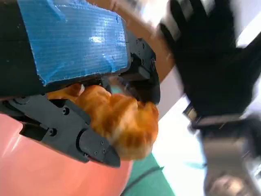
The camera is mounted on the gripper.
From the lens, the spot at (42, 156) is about 235mm away.
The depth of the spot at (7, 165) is 205mm.
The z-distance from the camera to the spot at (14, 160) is 213mm.
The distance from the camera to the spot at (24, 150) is 228mm.
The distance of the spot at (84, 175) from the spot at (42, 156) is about 69mm.
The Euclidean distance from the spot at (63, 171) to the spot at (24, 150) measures 63mm.
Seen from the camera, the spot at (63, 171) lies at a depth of 237mm.
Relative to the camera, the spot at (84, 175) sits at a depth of 247mm.
